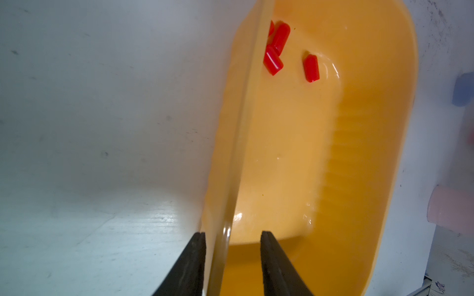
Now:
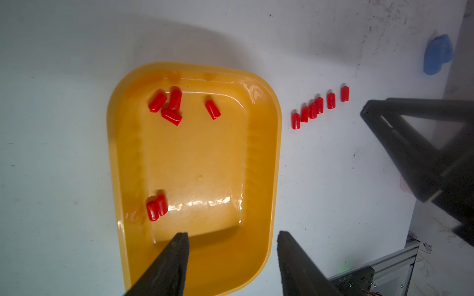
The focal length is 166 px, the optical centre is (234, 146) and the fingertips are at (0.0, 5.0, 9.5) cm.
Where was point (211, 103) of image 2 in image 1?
[314, 59]
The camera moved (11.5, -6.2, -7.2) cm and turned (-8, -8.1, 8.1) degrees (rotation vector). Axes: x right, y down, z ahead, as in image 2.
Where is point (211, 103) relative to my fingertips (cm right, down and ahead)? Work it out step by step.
Same point in image 1: (314, 59)
Lens distortion: small
Without the rotation = (314, 59) rotated by (8, 8.1, -8.1) degrees = (337, 3)
Disparity in x = 337 - 211 = 126 px
Pixels from centre = 337 - 234 = 103 px
Depth = (focal length * move right - pixels from centre * move ahead) / disparity = (166 * 11.5 - 103 * (-7.2)) / 126 = (1909 - (-741.6)) / 126 = 2650.6 / 126 = 21.0 cm
Right of the camera ~ -2.9 cm
Down from the camera ~ -5.1 cm
Offset = (right, down, depth) - fingertips = (-2.9, -5.1, 21.0) - (0.0, 5.0, 9.5) = (-2.9, -10.1, 11.5) cm
Would the fingertips close on that exact spot? no
